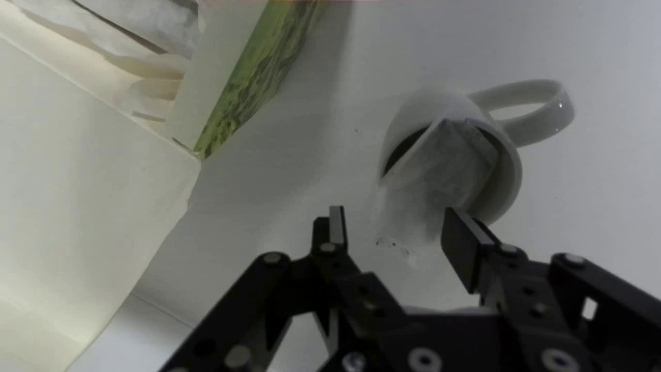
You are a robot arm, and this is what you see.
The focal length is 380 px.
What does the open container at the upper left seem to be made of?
It seems to be made of thin cardboard.
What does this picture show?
A gripper is near a mug with a pale packet resting in its opening, beside an open box holding more pale packets.
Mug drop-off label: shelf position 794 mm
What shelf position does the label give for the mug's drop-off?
794 mm
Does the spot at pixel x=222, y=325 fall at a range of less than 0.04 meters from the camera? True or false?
false
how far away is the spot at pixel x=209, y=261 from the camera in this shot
Seen from the camera, the spot at pixel x=209, y=261 lies at a depth of 0.427 meters.
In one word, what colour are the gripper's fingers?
Black
